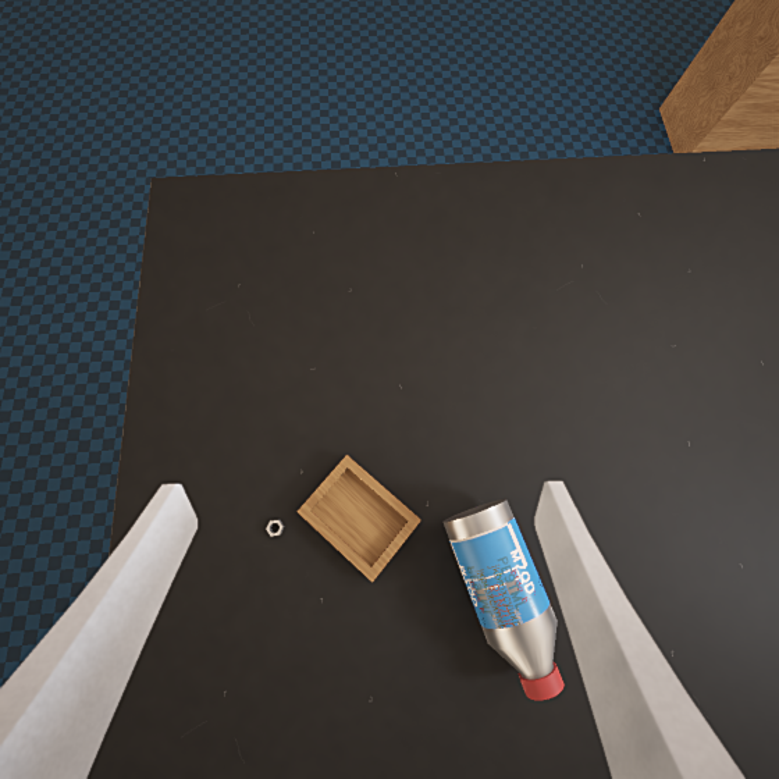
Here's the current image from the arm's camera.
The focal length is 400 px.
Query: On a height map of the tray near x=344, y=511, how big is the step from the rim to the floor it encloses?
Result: approx. 1 cm
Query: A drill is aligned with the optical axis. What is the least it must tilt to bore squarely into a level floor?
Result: approx. 16°
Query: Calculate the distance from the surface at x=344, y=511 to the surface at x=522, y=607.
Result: approx. 16 cm
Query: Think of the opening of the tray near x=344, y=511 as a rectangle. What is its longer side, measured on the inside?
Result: approx. 7 cm
